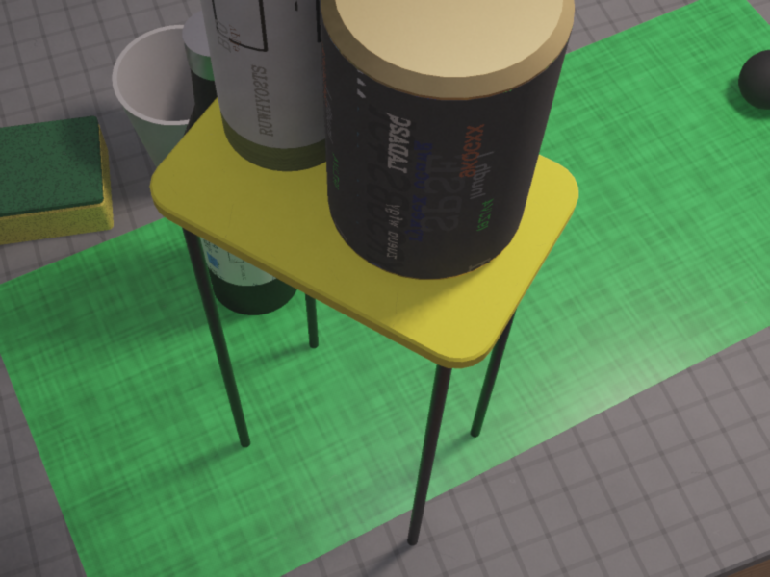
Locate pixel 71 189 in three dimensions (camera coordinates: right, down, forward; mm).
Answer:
(-202, -64, 672)

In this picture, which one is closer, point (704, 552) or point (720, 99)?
point (704, 552)

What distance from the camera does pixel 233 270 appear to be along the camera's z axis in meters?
0.624

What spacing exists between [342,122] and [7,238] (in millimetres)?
437

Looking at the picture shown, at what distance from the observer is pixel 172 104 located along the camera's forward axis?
2.371 feet

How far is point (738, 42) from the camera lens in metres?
0.798

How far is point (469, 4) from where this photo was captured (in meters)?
0.296

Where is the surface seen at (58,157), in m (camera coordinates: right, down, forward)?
(-0.215, -0.086, 0.684)

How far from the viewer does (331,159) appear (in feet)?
1.146

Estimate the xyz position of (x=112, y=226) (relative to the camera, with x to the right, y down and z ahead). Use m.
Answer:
(-0.183, -0.042, 0.700)

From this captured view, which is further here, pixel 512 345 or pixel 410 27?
pixel 512 345

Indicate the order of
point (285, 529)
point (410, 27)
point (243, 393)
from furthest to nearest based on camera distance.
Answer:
point (243, 393) > point (285, 529) > point (410, 27)

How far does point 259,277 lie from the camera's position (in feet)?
2.074

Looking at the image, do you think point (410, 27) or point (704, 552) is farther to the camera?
point (704, 552)

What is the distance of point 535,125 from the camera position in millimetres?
317

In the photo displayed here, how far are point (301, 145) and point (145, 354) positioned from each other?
1.025 ft

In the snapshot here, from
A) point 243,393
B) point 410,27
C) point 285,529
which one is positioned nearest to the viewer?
point 410,27

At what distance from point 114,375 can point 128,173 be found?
0.154 m

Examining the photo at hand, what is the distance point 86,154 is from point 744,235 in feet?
1.467

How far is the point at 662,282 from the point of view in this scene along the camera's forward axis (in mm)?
694

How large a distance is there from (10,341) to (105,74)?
0.222 meters

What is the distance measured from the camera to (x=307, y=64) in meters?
0.349

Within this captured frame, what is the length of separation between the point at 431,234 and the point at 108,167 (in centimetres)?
43.1
